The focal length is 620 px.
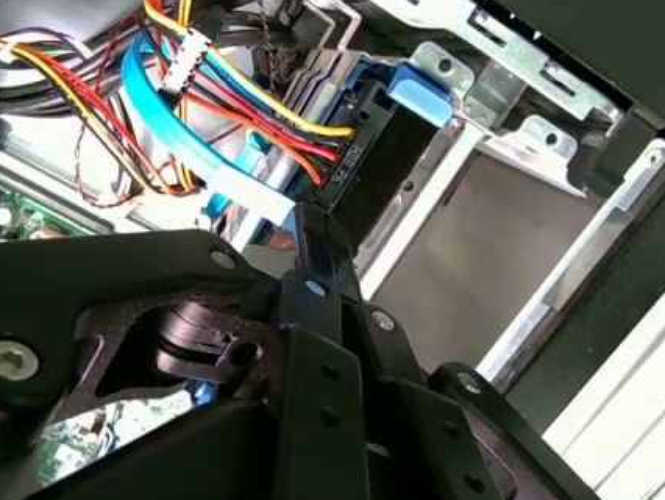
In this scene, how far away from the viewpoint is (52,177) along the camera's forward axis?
0.302m

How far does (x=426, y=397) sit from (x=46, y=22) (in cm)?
27.1

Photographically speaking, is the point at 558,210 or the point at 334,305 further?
the point at 558,210

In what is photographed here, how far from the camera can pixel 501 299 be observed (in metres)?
0.232

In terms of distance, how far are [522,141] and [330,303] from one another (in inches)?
3.31

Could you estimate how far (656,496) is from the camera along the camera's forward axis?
0.419m

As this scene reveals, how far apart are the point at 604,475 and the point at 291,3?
0.355 m

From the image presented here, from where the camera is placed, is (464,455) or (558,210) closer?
(464,455)

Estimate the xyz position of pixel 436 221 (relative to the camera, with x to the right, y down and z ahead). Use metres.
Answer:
(0.052, -0.014, 0.324)

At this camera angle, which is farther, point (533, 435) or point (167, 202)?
point (167, 202)

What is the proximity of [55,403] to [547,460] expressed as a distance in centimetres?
8.5

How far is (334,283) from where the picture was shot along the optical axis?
5.20 inches

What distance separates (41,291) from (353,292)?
0.070 m

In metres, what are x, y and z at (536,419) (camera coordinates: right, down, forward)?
(0.059, 0.049, 0.182)

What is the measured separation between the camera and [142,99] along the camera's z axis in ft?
0.503

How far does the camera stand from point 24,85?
24.9 centimetres

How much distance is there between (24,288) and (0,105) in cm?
20.3

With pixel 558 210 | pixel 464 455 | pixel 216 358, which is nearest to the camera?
pixel 464 455

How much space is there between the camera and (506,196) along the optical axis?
26.5cm

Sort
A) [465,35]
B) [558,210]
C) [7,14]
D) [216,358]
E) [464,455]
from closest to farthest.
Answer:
[464,455] → [216,358] → [465,35] → [558,210] → [7,14]

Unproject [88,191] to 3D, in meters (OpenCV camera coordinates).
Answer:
(-0.124, -0.030, 0.306)

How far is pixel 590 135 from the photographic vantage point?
17.1cm

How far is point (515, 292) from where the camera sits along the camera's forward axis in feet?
0.737
